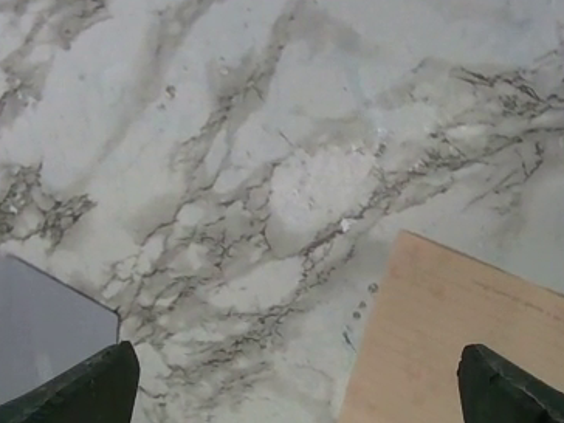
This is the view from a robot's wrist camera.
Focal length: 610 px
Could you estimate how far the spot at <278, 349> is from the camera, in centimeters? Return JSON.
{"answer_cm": 36.4}
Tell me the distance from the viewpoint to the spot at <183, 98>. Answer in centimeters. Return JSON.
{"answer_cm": 37.0}
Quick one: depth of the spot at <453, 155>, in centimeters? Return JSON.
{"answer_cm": 28.9}
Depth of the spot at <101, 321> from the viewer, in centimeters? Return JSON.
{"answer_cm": 44.4}
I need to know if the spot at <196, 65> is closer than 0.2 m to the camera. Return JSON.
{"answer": false}
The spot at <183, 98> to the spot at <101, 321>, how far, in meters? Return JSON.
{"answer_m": 0.180}
